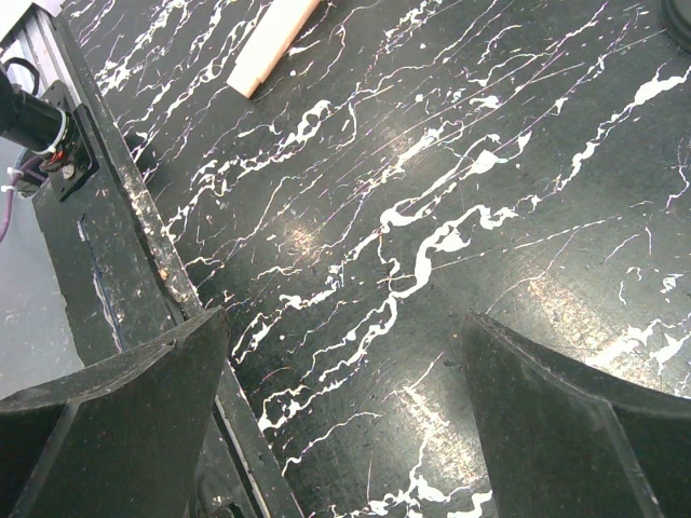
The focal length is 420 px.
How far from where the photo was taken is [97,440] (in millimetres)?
73

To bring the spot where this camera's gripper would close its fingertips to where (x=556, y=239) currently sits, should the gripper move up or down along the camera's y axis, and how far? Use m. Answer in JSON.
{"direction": "up", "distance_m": 0.035}

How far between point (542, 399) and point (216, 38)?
0.504 metres

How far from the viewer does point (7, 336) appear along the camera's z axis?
0.497 m

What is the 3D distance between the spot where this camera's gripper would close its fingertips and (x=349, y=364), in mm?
165

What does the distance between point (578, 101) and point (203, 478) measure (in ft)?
1.293

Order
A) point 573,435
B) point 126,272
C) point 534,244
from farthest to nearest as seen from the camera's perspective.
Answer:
1. point 126,272
2. point 534,244
3. point 573,435

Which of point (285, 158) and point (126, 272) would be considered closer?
point (285, 158)

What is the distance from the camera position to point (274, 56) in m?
0.397

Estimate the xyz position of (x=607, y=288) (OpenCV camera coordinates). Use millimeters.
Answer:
(154, 15, 248)

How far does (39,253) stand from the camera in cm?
51.1

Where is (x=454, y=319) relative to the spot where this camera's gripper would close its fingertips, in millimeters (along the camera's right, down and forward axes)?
(73, 18, 132)

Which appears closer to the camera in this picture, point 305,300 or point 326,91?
point 305,300

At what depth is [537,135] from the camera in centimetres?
28.8

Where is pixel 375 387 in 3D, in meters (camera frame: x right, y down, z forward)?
(0.020, 0.086, 0.293)

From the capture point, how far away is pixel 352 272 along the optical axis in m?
0.322

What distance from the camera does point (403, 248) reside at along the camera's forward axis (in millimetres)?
309

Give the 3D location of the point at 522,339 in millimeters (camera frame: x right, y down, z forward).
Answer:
(47, 20, 113)

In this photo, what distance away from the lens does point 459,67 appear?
1.071 ft

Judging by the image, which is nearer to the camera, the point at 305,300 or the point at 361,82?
the point at 305,300

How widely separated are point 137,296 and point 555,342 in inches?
14.72

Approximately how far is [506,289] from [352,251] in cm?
11.6

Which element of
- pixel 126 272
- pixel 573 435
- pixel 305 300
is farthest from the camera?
pixel 126 272

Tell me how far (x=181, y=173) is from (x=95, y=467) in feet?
1.324

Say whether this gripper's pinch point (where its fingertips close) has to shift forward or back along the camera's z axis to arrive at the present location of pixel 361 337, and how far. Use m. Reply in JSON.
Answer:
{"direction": "forward", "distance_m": 0.157}

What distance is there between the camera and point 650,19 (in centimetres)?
27.5

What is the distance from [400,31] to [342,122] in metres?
0.092
